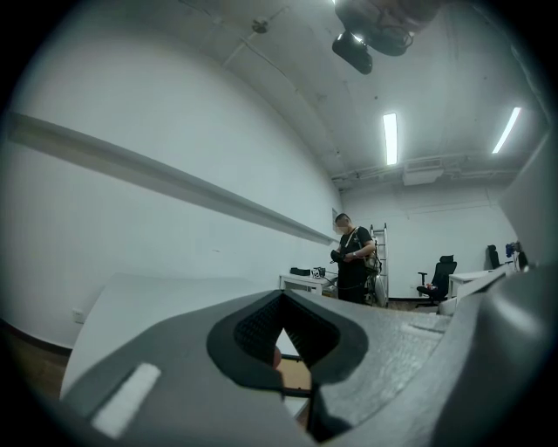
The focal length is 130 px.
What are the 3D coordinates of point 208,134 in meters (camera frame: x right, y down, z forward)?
(-0.588, -0.744, 0.888)

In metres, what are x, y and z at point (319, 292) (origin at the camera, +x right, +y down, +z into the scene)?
(0.396, 0.681, 1.197)

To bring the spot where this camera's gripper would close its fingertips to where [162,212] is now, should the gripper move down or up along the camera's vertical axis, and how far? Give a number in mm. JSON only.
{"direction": "up", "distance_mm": 137}

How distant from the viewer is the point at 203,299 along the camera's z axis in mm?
539

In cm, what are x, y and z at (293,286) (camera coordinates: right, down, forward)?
(17.7, 81.1, 161.5)

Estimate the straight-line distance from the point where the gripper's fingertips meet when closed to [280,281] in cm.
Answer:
155.3

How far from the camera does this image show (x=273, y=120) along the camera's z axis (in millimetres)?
1553

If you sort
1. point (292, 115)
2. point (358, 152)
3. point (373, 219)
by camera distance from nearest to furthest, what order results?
point (292, 115) → point (358, 152) → point (373, 219)

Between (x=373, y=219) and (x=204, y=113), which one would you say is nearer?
(x=204, y=113)

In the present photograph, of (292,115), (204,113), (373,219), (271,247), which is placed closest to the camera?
(204,113)

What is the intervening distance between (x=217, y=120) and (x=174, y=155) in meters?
0.550

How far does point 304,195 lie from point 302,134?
3.730 ft

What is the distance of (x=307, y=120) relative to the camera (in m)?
1.730

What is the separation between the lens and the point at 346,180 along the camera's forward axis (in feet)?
9.694

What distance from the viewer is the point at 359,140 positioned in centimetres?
204.3

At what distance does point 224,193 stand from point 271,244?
0.762 m

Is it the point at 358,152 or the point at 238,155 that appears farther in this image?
the point at 358,152

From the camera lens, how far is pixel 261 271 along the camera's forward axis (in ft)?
4.378

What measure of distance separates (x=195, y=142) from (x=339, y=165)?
2.741 meters

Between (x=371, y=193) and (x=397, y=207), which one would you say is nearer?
(x=397, y=207)

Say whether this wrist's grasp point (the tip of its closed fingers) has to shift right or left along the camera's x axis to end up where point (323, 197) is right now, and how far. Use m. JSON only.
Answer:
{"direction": "right", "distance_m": 0.880}

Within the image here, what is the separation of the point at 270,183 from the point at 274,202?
0.208m

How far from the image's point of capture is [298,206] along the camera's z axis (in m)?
1.784

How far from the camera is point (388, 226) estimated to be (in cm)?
259.6

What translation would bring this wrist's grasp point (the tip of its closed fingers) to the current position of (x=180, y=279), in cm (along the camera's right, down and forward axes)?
(-69.2, 32.5, 62.7)

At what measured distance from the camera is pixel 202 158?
856 mm

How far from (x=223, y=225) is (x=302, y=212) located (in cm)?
113.1
